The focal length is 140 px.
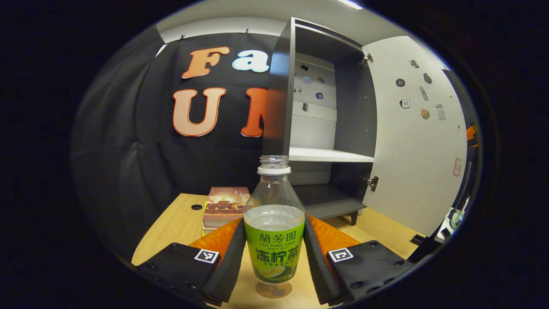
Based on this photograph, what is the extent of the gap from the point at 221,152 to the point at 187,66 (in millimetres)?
707

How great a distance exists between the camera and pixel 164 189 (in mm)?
707

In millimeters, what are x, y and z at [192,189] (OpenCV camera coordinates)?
(-504, 237, 725)

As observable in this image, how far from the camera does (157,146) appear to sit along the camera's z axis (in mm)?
637

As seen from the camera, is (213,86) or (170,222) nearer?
(170,222)

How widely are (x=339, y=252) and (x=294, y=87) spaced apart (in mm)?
713

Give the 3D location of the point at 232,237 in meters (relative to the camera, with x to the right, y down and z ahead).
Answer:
(-0.036, 0.081, 0.097)

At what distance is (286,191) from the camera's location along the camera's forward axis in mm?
121

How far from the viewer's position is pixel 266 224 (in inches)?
4.11

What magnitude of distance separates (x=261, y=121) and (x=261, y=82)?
285 mm

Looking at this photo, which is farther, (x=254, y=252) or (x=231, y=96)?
(x=231, y=96)

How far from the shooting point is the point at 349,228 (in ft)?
1.453

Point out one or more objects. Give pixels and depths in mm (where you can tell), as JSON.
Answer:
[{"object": "wooden table", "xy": [176, 222], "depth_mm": 390}, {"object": "cabinet door", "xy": [411, 141]}, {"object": "bottle", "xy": [274, 231], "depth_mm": 101}]

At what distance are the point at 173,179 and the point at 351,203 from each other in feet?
3.198

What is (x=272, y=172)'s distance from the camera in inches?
4.73

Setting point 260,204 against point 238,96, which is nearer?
point 260,204

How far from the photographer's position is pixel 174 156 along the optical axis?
670 millimetres

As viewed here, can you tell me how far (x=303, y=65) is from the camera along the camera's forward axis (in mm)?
588
